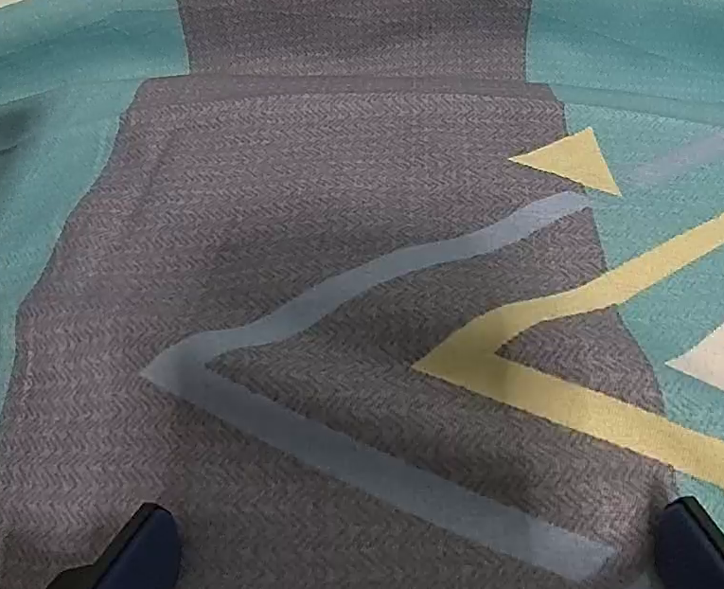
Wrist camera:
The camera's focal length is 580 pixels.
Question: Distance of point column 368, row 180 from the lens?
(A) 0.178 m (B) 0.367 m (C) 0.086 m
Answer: (A) 0.178 m

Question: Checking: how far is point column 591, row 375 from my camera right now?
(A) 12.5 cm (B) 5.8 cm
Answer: (A) 12.5 cm

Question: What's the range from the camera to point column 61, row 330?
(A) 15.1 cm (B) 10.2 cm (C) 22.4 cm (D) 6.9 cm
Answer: (A) 15.1 cm

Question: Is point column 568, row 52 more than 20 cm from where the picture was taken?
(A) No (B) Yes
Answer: (B) Yes

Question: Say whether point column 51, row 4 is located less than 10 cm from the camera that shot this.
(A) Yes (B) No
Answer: (B) No

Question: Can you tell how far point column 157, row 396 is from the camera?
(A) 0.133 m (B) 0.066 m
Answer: (A) 0.133 m

